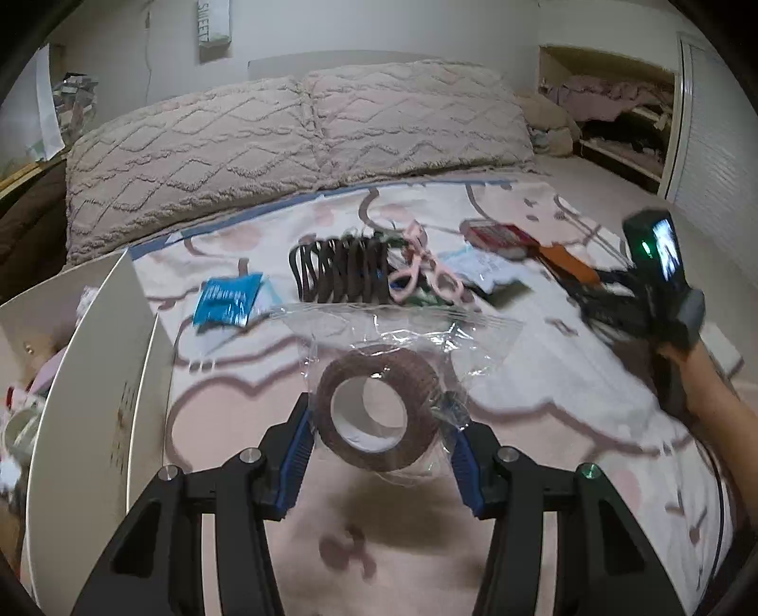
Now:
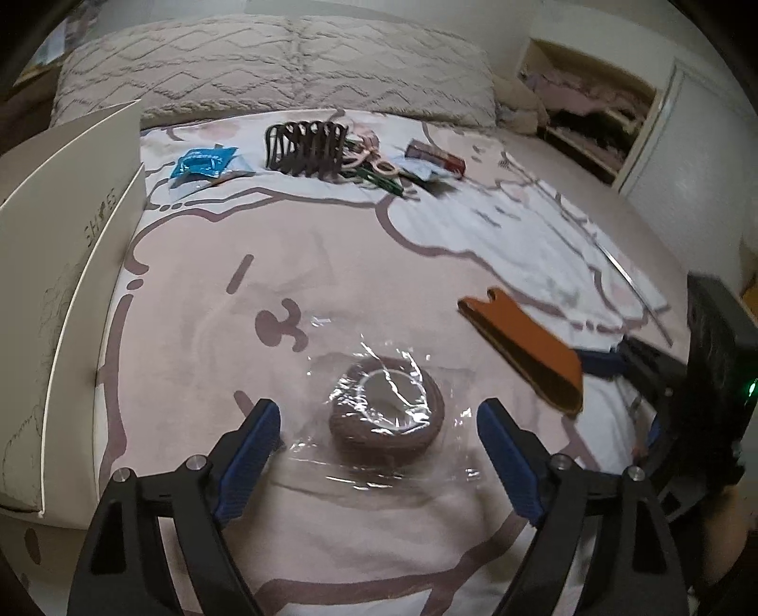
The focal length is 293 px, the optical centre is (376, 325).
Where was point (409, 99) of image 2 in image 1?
[442, 148]
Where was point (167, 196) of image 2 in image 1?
[195, 347]
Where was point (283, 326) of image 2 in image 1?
[348, 552]
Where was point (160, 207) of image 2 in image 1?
[189, 365]
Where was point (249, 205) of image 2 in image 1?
[288, 369]
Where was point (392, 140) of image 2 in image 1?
[440, 221]
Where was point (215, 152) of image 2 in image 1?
[237, 286]
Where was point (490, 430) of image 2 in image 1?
on the gripper
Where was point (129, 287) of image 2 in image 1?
hidden
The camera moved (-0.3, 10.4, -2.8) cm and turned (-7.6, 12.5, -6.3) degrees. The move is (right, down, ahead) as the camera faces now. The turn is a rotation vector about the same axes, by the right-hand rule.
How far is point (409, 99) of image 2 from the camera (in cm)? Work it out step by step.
Same point in image 1: (442, 148)
Lens distortion: too large to triangulate
Depth ≈ 60.8 cm
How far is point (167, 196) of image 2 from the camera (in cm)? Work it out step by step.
Same point in image 1: (195, 347)
Lens distortion: too large to triangulate
Depth ≈ 22.5 cm
